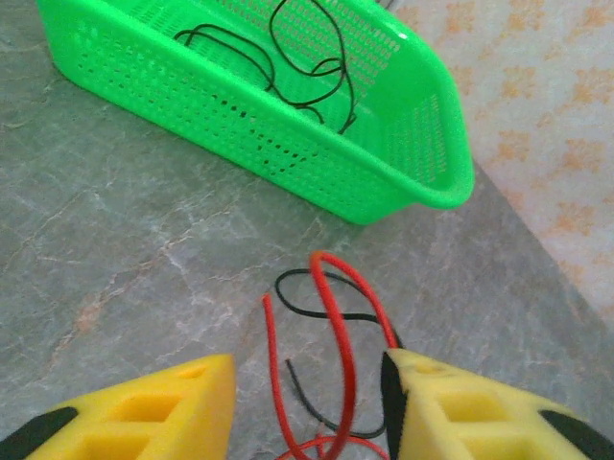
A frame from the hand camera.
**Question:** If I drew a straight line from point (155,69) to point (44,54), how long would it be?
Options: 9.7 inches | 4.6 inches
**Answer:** 4.6 inches

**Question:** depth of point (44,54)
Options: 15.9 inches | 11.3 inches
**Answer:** 11.3 inches

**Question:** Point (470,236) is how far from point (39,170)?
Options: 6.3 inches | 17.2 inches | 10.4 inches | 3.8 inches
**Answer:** 17.2 inches

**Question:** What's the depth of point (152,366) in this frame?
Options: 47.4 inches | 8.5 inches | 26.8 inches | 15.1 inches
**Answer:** 8.5 inches

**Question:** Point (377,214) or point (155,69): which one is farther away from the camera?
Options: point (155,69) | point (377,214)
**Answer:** point (377,214)

